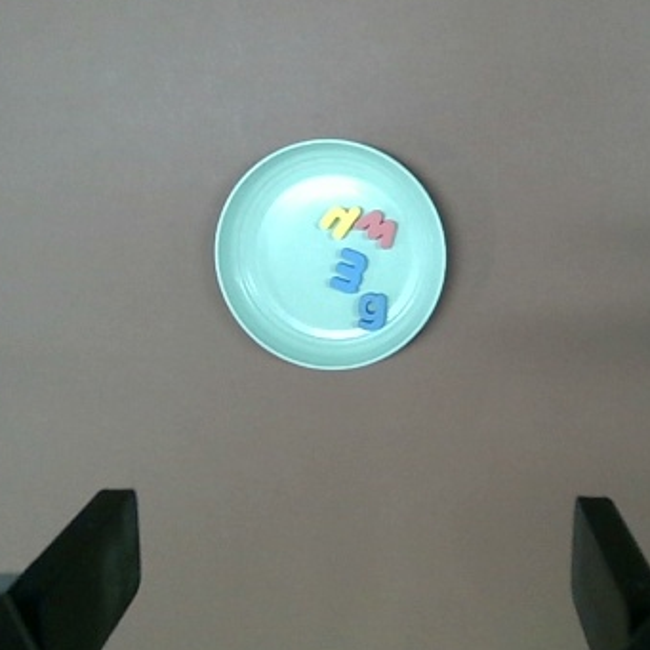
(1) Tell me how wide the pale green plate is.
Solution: 200 mm.
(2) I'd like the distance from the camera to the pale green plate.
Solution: 649 mm.
